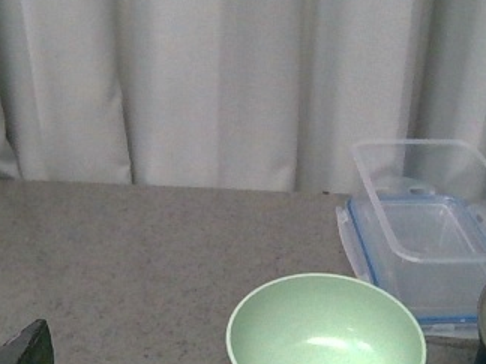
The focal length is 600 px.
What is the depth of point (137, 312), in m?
0.51
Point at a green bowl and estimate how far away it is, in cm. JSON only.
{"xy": [324, 349], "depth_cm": 45.2}
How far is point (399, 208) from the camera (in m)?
0.64
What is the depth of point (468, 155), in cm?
63.0
